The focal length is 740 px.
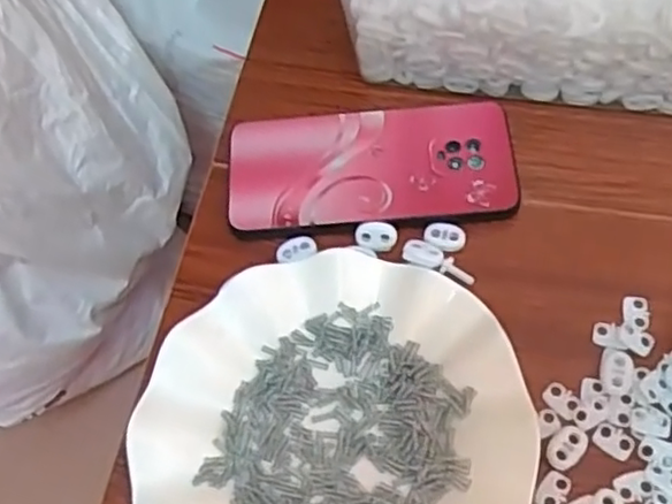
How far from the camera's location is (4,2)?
1.953 feet

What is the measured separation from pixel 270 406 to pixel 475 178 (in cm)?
16.9

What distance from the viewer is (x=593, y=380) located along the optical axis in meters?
0.367

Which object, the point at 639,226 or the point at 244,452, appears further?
the point at 639,226

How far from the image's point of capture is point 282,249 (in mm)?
413

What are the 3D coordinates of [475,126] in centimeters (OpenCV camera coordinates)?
(8.2, -7.4, 43.1)

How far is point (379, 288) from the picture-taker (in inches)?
15.15

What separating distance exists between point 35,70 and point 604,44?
0.444 m

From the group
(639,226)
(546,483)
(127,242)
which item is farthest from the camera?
(127,242)

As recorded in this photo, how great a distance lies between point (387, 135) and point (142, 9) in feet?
1.464

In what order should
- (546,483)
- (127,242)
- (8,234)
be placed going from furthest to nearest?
(127,242) > (8,234) > (546,483)

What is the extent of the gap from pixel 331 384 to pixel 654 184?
218 mm

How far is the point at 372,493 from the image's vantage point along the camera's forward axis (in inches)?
13.72

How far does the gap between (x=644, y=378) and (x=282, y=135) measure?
243 mm

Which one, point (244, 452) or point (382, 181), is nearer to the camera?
point (244, 452)

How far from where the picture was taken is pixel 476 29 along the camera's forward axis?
1.318 ft

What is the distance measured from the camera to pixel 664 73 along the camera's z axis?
1.324ft

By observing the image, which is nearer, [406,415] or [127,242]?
[406,415]

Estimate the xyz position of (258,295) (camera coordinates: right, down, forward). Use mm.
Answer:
(-40, 22, 387)

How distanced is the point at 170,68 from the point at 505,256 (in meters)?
0.490

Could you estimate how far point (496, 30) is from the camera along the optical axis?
40.3 cm

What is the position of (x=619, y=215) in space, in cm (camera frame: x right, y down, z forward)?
(16.0, -2.0, 40.9)

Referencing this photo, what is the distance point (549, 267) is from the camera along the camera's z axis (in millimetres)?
401
